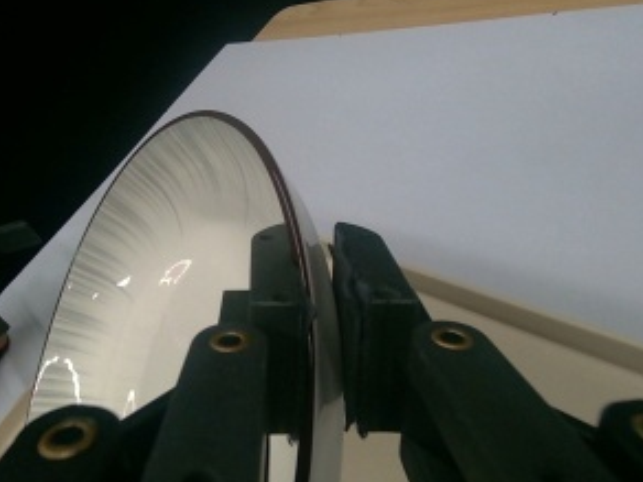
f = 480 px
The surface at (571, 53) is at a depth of 0.314 meters.
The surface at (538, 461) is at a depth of 0.051 meters.
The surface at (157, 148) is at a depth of 0.175 meters.
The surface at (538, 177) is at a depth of 0.272 meters.
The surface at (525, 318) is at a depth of 0.218 meters.
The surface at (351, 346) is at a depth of 0.082 meters.
